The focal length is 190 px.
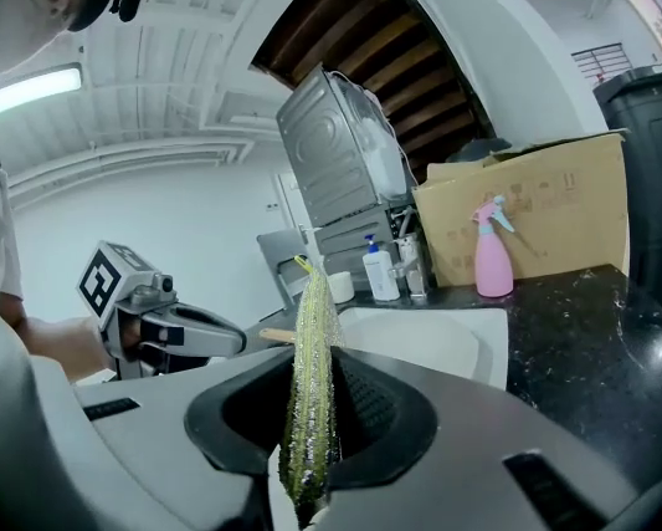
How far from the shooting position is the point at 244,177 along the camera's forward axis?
225.7 cm

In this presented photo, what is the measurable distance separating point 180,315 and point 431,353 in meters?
0.402

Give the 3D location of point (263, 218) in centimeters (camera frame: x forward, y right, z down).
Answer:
(240.6, -91.3, -63.9)

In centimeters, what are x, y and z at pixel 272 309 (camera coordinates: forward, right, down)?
(232.3, -74.5, 56.6)

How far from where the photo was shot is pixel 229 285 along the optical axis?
2.010 m

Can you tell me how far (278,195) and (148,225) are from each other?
174.2 centimetres

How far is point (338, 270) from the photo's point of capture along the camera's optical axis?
44.02 inches

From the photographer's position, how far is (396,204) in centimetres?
87.2

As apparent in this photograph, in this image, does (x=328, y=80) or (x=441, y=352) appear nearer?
(x=441, y=352)

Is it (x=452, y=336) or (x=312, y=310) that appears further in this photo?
(x=452, y=336)

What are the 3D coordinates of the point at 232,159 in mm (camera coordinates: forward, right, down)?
(2131, -1327, -1429)

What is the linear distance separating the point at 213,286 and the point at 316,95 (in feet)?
6.677

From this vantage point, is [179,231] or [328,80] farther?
[179,231]

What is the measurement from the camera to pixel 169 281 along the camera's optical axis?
7.41 inches

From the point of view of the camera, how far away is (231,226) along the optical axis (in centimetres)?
210.1

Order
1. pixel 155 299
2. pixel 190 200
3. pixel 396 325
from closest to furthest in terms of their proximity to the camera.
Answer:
pixel 155 299 → pixel 396 325 → pixel 190 200

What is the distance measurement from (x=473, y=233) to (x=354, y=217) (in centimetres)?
60.4

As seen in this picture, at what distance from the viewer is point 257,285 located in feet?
7.347

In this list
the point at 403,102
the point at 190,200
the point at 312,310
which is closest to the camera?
the point at 312,310

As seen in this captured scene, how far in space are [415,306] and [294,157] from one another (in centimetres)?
105.6

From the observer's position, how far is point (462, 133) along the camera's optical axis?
5.177ft

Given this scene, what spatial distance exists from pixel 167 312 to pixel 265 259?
7.196 ft

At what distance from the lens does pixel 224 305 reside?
1945 millimetres
